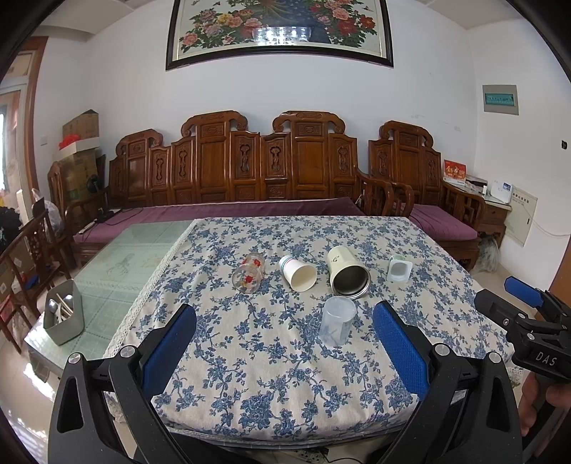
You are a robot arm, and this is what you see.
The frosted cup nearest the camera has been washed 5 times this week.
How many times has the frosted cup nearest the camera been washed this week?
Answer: It has been washed 5 times this week.
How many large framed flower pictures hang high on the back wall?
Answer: There is one large framed flower picture.
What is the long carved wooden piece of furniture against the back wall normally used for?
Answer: Sitting on
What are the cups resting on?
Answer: A table with a blue and white floral cloth
Could you check if the table near x=286, y=393 is closer to the camera than 520 millimetres? Answer yes or no.
Answer: Yes.
